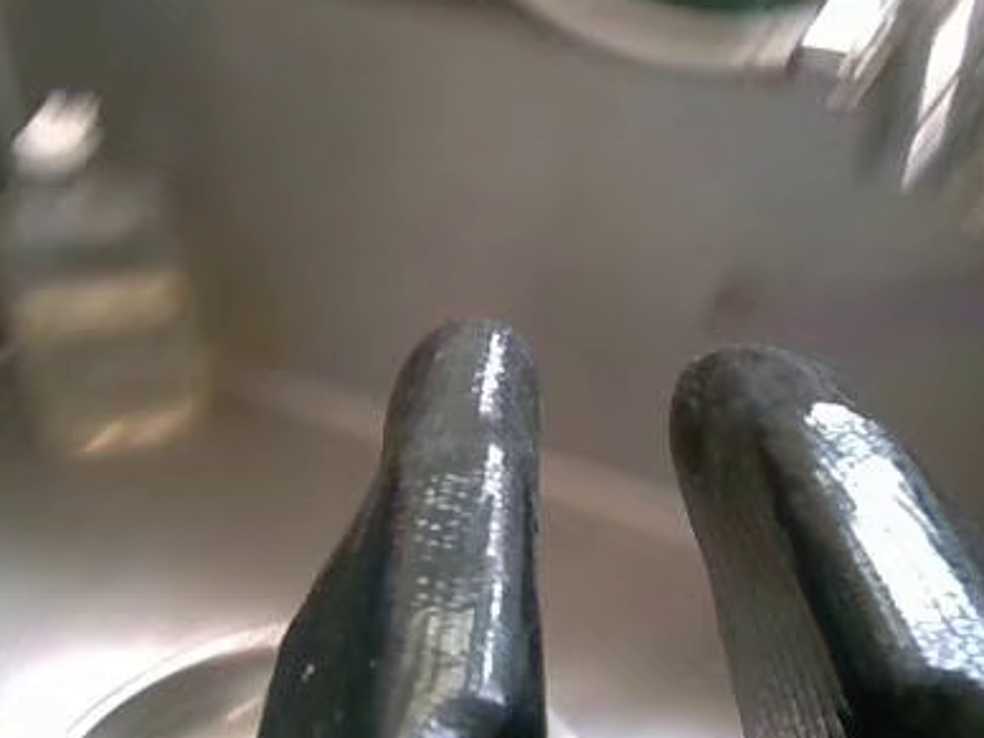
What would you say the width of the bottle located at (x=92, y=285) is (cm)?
9
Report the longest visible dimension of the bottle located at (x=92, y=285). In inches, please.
7
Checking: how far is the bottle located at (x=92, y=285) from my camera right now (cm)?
46
